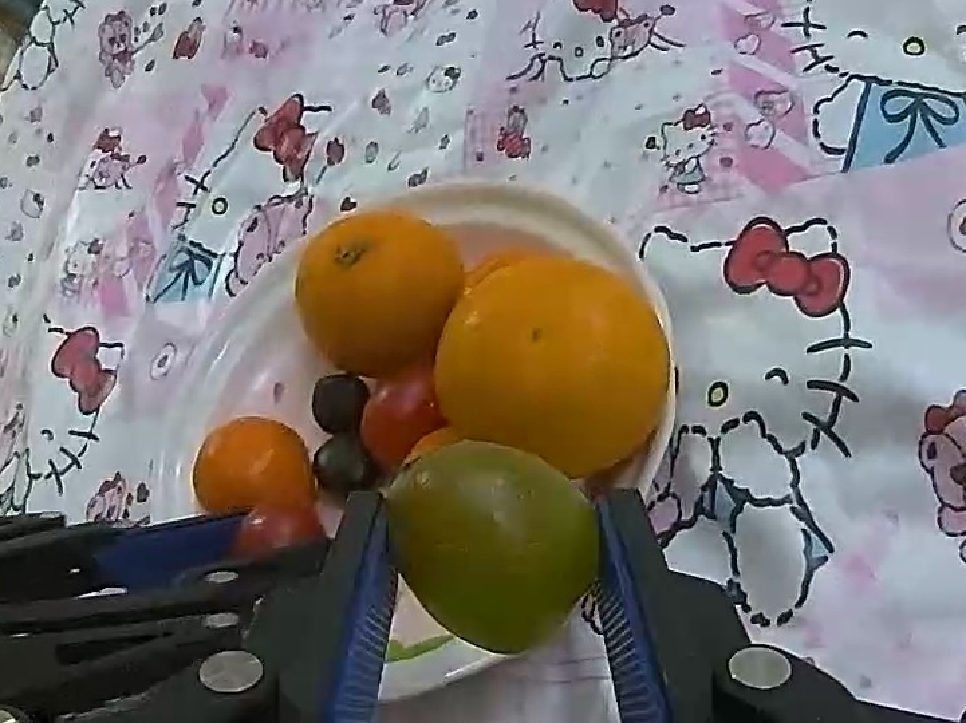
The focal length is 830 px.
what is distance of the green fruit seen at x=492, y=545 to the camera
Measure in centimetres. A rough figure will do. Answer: 11 cm
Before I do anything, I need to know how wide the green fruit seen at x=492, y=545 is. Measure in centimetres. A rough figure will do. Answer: 3 cm
